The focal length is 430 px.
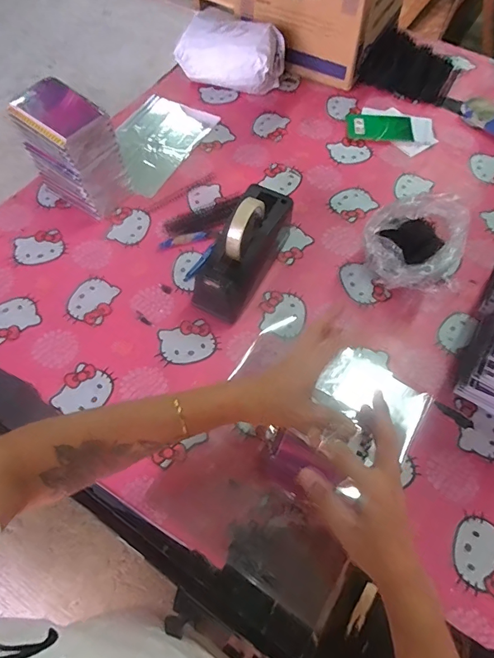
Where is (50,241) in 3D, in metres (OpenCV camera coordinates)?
(-0.342, -0.153, 0.745)

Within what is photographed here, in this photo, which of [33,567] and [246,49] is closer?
[246,49]

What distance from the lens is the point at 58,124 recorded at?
26.68 inches

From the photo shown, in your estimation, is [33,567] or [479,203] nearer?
[479,203]

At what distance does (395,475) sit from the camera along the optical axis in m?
0.406

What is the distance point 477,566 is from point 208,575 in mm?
322

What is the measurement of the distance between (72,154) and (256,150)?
0.372 metres

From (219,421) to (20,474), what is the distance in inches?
7.06

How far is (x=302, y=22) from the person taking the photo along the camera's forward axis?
2.978 ft

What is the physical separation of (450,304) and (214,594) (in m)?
0.537

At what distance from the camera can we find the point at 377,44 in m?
0.934

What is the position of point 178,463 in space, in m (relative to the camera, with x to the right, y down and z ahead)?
(-0.090, 0.178, 0.564)

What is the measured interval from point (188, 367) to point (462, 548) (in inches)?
16.69

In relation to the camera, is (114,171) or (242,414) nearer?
(242,414)

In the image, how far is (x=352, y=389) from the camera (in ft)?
1.985

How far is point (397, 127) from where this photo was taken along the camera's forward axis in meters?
0.896

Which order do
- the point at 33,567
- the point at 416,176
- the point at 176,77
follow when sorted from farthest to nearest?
1. the point at 33,567
2. the point at 176,77
3. the point at 416,176

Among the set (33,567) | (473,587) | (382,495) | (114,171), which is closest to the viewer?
(382,495)

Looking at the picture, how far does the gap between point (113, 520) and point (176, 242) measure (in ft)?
1.454

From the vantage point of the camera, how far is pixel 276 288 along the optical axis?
27.47 inches

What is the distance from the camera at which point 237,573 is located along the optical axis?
50.9 centimetres

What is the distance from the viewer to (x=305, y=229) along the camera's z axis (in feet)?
2.484

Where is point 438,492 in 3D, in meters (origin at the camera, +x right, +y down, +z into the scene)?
(0.248, 0.212, 0.554)
